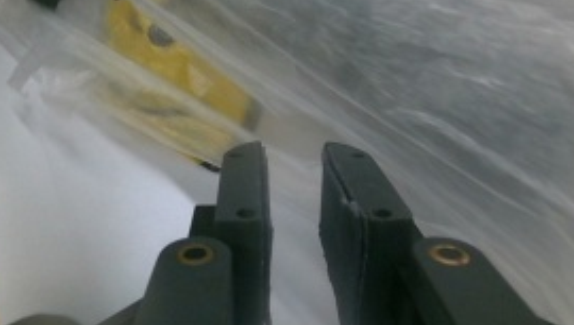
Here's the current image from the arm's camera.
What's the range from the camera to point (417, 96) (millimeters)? It's about 182 mm away.
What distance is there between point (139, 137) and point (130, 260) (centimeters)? Around 4.8 cm, point to point.
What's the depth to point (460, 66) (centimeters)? 18.9 cm, roughly.
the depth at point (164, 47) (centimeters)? Looks like 18.8 cm.
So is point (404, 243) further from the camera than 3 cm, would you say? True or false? true
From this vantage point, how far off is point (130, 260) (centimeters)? The depth is 14.5 cm.
